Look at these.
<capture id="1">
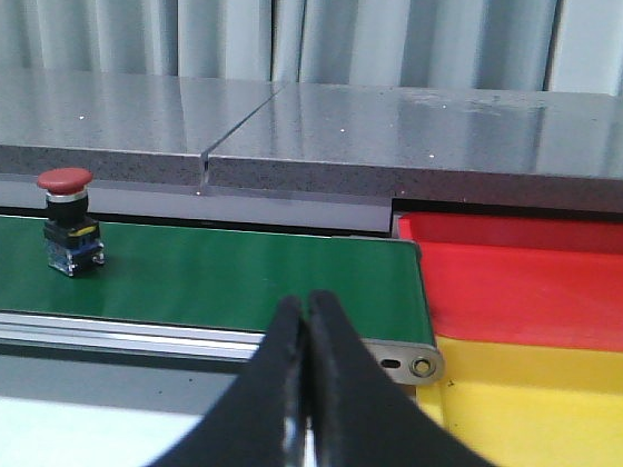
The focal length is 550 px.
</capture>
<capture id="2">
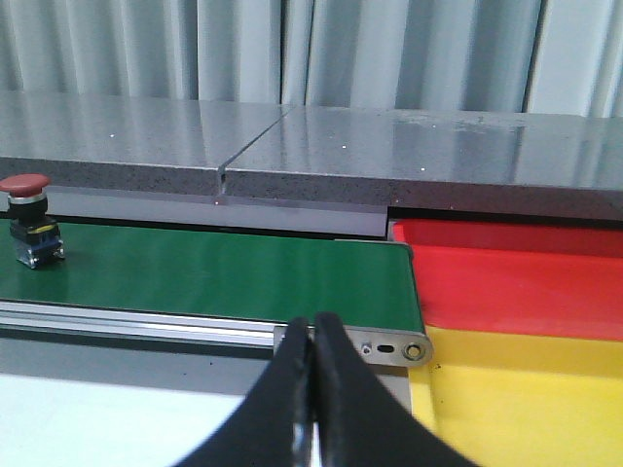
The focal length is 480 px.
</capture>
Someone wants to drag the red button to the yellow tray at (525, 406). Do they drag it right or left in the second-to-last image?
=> right
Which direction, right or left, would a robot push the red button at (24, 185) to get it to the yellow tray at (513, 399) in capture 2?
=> right
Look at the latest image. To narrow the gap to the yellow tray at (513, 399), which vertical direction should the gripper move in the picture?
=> down
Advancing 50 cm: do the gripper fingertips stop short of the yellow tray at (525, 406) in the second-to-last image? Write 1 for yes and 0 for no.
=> 0
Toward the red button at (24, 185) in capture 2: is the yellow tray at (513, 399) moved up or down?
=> up
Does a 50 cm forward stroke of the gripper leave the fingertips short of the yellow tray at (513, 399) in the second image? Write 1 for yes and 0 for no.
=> 0
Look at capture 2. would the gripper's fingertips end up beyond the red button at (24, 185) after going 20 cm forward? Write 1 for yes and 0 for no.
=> 0
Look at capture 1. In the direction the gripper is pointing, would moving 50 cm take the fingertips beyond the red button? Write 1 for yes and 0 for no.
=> 1
